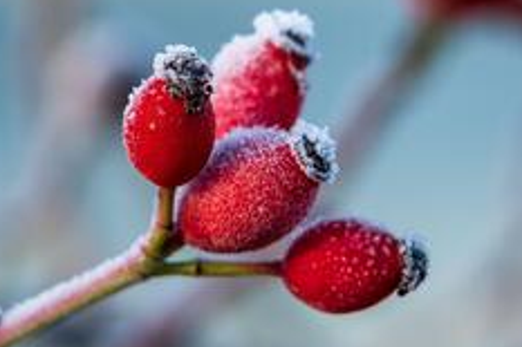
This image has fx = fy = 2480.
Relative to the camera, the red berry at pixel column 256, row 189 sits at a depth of 29.7 centimeters.
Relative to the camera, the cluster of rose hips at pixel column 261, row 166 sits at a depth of 29.8 centimeters.
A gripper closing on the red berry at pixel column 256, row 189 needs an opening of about 1.4 centimeters.
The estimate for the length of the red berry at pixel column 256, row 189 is 2.1 centimeters.
